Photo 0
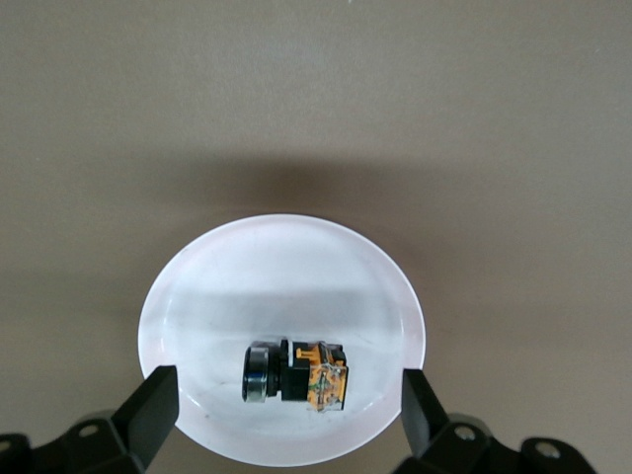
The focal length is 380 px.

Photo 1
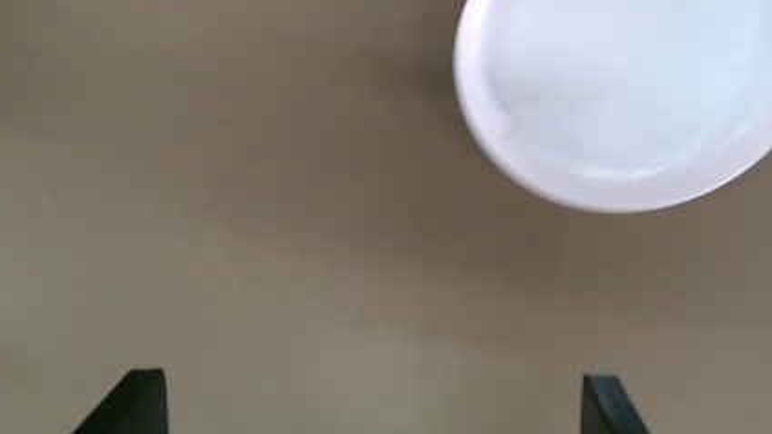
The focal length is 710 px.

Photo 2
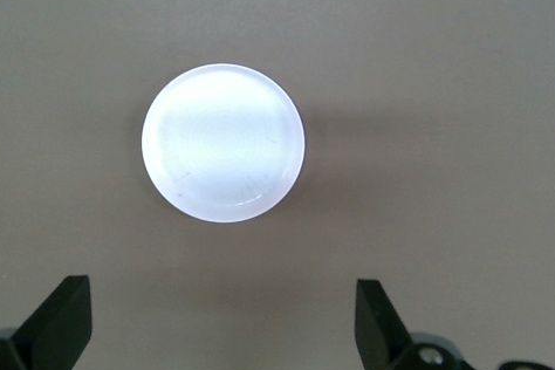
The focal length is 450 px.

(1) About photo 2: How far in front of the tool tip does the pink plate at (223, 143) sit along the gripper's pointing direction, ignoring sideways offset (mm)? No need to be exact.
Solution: 371
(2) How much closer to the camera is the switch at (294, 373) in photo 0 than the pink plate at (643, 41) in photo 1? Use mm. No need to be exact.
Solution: 146
